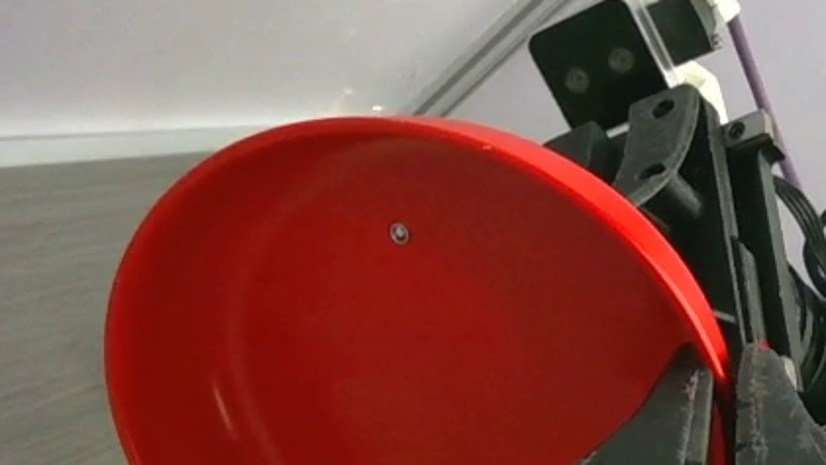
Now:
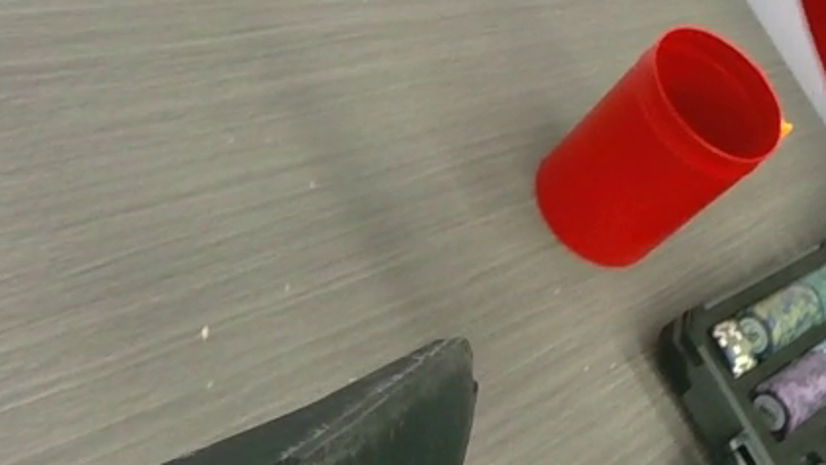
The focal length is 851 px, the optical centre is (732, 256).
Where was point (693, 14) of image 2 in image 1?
hidden
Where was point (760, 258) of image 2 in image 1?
hidden
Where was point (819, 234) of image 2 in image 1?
hidden
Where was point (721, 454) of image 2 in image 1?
out of view
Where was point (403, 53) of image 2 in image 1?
[33, 260]
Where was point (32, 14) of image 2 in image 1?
out of view
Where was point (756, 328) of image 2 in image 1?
out of view
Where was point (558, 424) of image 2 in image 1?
out of view
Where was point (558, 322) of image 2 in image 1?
out of view
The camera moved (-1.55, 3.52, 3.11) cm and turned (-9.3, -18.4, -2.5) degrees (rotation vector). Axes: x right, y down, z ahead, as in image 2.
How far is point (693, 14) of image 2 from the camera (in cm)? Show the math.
Match in image 1: hidden, so can't triangulate
Depth by eye ~ 84.3 cm
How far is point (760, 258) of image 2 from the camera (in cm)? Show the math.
Match in image 1: hidden, so can't triangulate
Depth by eye ~ 74.2 cm
